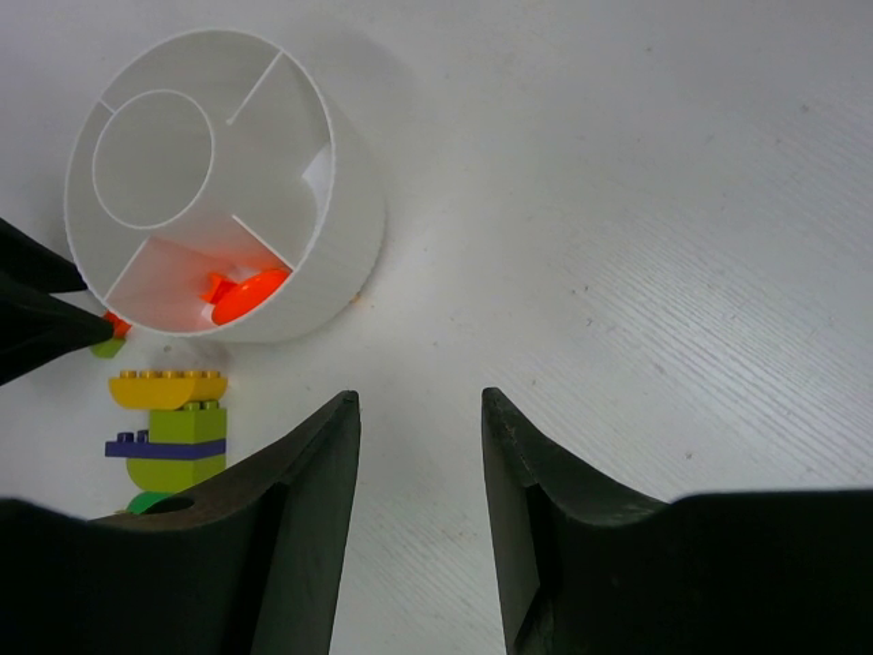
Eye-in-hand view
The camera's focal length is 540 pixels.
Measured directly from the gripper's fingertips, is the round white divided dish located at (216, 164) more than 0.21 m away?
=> no
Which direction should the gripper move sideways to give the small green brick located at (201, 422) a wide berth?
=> right
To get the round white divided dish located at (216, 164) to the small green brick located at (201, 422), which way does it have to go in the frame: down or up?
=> down
